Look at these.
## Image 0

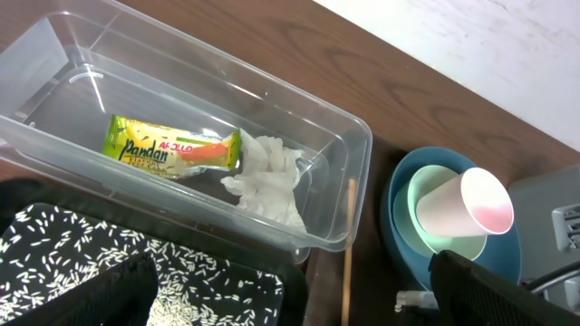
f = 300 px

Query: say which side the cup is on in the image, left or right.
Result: right
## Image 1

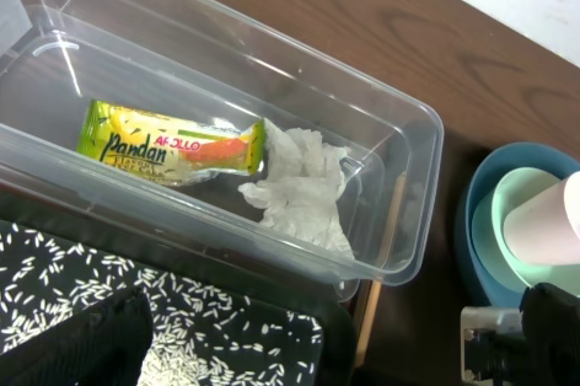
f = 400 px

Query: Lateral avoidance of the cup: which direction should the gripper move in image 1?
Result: left
